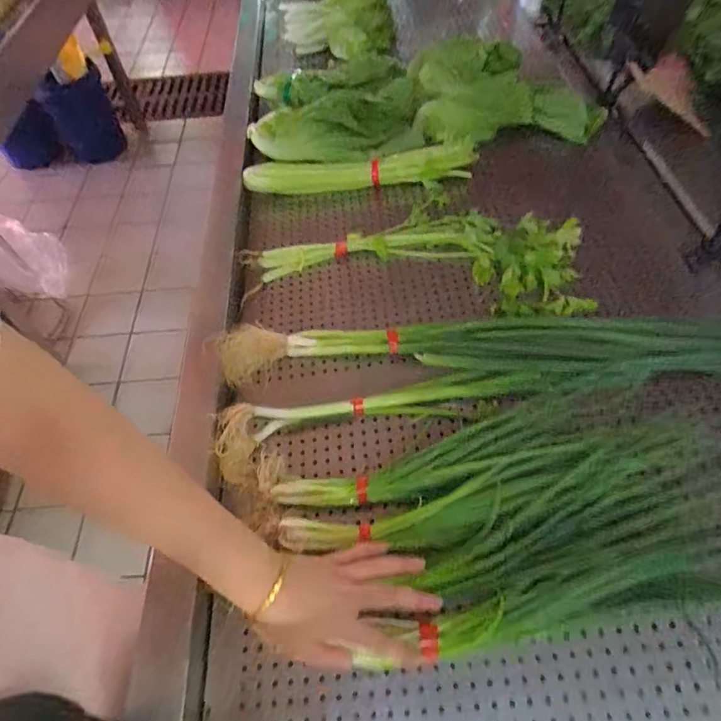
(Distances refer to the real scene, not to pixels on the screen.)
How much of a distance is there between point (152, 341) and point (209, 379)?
35.73 inches

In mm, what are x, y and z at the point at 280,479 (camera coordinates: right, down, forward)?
(-92, 136, 541)

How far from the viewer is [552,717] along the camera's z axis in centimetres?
41.0

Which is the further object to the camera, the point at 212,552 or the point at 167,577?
the point at 167,577

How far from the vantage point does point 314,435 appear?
1.944 feet

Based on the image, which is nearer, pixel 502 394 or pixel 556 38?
pixel 502 394

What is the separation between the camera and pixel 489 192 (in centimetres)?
78.4

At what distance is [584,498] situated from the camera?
0.474m

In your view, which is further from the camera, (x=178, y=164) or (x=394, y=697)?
(x=178, y=164)

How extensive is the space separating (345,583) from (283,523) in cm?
11.1

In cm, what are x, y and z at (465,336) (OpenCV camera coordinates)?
(13.4, -3.0, 60.3)

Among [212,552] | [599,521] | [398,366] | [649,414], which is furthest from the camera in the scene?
[398,366]

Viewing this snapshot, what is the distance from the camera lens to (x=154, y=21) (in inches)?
83.55

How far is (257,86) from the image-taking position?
940 mm

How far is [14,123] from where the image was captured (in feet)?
5.459

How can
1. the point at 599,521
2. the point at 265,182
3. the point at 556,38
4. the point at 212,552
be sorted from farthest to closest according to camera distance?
the point at 556,38 > the point at 265,182 > the point at 599,521 > the point at 212,552

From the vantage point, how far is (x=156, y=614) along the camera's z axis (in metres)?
0.482

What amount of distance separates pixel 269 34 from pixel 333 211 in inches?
25.83

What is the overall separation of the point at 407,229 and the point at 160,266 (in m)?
1.418

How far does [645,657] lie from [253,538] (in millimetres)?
360

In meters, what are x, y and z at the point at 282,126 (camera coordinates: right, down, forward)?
(-0.135, -0.407, 0.822)

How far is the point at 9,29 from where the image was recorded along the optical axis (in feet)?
4.038

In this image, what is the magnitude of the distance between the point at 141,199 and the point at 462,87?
1.422 meters
